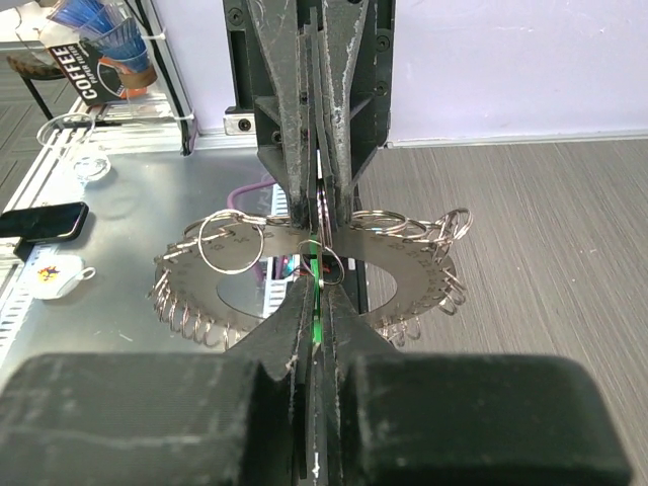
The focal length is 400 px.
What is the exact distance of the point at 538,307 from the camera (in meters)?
0.521

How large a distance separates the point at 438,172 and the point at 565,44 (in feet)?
0.979

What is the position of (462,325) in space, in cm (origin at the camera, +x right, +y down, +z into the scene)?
(17.6, 10.7, 50.9)

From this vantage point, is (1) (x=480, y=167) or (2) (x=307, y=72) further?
(1) (x=480, y=167)

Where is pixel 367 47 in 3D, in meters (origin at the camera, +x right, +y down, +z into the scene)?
(0.017, -0.079, 0.159)

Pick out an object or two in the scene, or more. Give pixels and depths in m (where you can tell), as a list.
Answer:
- phone [41,218]: 0.625 m
- keyring [410,270]
- small split ring [326,260]

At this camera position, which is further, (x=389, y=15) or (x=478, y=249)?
(x=478, y=249)

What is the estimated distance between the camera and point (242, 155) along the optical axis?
721 millimetres

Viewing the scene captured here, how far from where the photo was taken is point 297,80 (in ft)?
0.408

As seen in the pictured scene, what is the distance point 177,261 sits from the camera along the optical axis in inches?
6.28

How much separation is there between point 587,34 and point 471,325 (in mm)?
532

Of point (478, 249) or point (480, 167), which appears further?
point (480, 167)

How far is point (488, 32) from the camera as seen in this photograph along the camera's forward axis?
2.102 ft

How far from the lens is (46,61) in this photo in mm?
1164

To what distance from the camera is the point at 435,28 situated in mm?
633

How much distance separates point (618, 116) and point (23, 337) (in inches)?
42.45

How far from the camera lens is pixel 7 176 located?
1.855 m

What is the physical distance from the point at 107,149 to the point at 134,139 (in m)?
0.051
